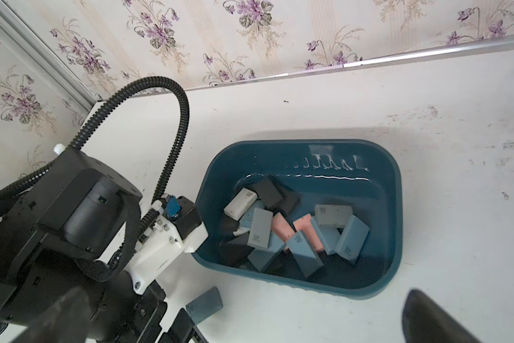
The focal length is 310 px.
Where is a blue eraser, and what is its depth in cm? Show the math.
Position in the image: (356, 230)
Opposite edges: (343, 258), (361, 220)
Apparent size = sqrt((361 - 343)^2 + (258 - 220)^2) = 42 px
Real size: about 4.5 cm
Depth = focal length * real size / apparent size = 310 * 4.5 / 42 = 33.2 cm
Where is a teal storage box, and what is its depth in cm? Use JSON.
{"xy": [334, 171], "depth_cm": 41.8}
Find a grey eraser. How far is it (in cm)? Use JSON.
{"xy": [259, 232], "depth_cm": 38.8}
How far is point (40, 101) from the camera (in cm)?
76.5
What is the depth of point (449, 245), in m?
0.333
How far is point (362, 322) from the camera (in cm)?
32.4
